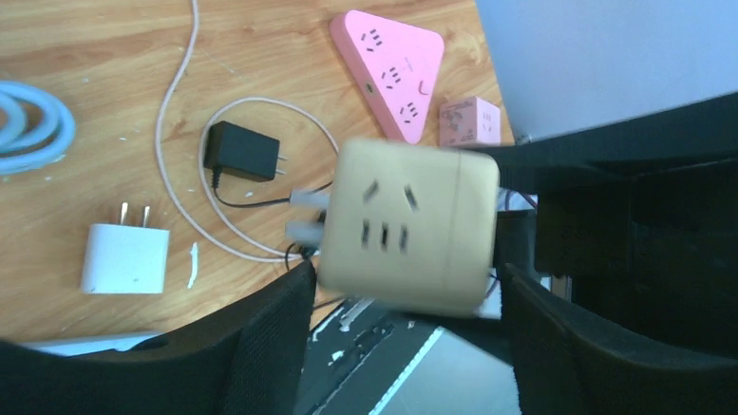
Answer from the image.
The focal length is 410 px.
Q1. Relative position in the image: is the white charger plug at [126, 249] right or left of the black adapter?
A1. left

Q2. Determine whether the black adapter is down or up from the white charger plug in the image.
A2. up

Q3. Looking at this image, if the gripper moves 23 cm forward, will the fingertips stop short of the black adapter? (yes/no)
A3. no

